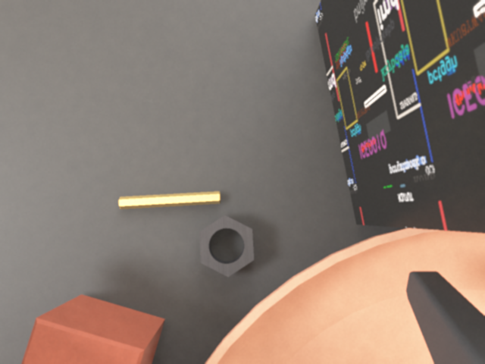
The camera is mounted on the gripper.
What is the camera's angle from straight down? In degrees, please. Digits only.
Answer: 4
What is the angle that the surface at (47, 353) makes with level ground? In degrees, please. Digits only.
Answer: 0
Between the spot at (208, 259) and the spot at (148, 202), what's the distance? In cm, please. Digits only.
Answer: 2.6
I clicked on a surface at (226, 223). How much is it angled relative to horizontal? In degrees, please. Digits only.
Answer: 0
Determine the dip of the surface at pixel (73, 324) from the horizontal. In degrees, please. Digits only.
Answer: 90
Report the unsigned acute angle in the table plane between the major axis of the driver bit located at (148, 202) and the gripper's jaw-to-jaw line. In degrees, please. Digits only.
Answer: 2
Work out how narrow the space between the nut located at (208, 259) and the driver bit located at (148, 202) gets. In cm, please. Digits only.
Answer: 0.4
